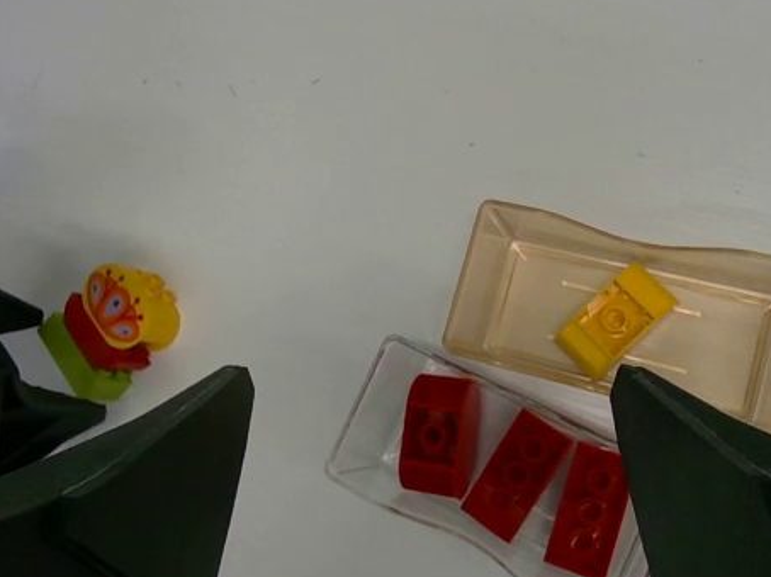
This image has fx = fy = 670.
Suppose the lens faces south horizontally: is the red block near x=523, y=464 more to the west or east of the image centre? West.
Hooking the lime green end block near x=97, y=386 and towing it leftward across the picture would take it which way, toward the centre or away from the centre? Away from the centre.
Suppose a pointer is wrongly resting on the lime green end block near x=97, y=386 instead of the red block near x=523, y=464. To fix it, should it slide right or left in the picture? Right.
